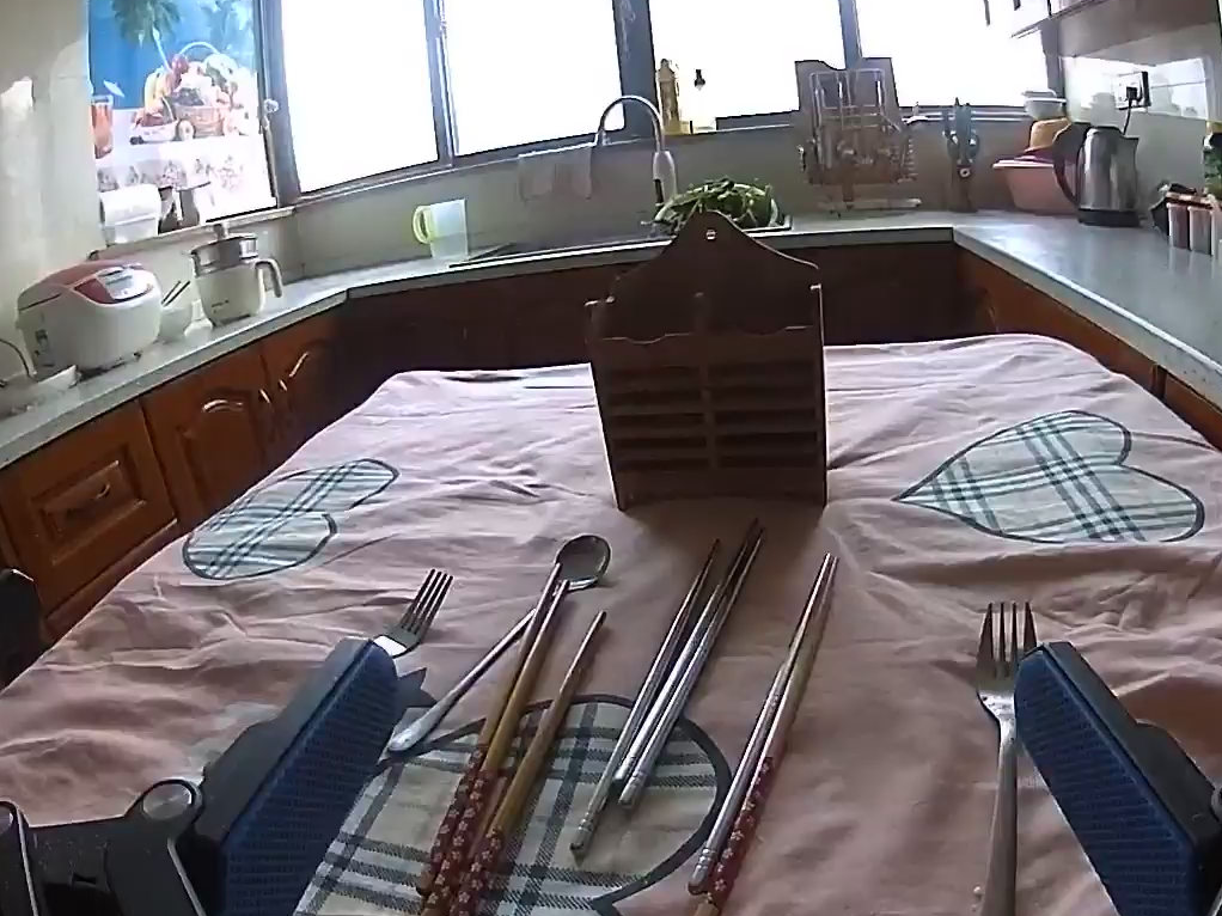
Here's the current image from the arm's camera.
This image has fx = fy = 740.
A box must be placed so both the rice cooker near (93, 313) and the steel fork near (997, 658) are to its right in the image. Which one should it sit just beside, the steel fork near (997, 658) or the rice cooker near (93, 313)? the rice cooker
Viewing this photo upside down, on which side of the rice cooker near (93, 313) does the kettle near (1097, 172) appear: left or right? left
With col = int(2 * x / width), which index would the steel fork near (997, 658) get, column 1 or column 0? column 1
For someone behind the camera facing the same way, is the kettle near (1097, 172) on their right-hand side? yes
